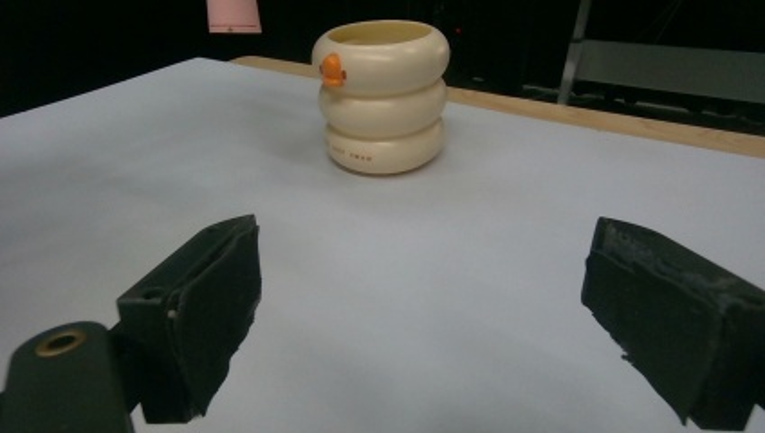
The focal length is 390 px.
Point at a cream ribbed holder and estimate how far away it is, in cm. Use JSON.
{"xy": [381, 58], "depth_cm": 25.9}
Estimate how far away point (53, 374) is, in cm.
5.2
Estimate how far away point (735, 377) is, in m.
0.061
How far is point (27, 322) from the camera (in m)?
0.214
